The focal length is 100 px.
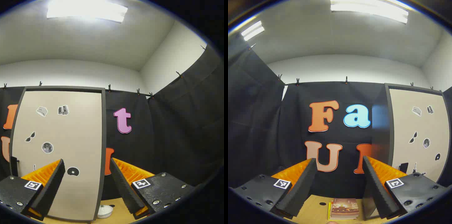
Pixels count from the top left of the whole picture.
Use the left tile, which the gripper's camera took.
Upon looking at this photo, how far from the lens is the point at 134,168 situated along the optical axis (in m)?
0.100

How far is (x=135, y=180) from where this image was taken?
0.259 ft

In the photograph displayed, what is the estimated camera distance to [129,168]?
0.102 m

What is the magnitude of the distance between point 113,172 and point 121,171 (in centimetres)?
2.0

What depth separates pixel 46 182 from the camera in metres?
0.058

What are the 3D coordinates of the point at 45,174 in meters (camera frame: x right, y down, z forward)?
(-0.067, 0.079, 0.071)

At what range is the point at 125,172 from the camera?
9.8cm

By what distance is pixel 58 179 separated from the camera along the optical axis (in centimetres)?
8.1

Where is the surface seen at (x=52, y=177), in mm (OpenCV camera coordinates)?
(-57, 80, 70)

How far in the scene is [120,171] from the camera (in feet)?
0.328

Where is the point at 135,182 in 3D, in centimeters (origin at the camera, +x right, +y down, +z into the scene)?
(2.7, 7.0, 6.9)

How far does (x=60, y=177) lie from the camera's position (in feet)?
0.290

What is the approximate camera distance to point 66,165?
0.278 meters
